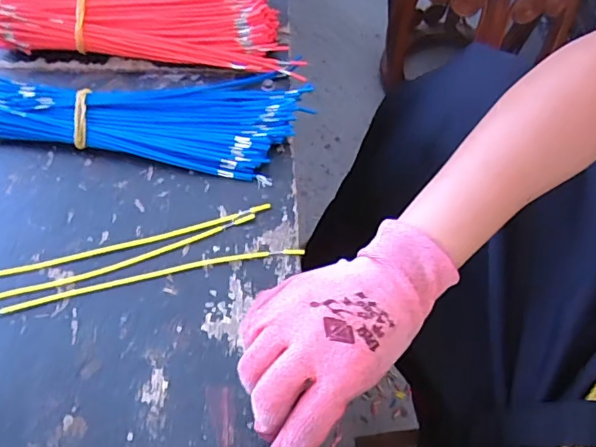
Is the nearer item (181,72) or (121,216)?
(121,216)

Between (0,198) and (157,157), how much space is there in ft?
0.39

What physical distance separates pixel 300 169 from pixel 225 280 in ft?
2.37

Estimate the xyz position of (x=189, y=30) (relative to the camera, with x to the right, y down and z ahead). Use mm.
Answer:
(-93, -166, 457)

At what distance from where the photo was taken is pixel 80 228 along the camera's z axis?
391mm

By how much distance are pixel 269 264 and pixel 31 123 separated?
213 mm

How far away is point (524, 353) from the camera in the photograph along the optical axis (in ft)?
1.44

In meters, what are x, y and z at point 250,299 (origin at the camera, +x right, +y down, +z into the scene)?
(-0.033, 0.052, 0.365)

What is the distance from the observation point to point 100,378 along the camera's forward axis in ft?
1.11

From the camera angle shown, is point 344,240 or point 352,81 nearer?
point 344,240

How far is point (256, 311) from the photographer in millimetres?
289

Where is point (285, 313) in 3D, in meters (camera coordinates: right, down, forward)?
(-0.006, 0.047, 0.278)

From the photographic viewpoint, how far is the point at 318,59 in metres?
1.21

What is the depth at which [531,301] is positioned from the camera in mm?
449

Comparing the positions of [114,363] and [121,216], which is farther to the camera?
[121,216]

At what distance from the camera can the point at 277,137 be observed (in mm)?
419

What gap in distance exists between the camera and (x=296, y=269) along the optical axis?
0.38 metres

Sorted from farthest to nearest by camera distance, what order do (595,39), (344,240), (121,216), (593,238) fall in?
(344,240) → (593,238) → (121,216) → (595,39)

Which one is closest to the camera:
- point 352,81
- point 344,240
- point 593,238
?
point 593,238

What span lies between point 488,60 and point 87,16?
0.34 meters

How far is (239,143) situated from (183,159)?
0.04 m

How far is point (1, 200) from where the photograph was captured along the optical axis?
1.315 feet

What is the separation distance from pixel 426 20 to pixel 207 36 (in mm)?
879
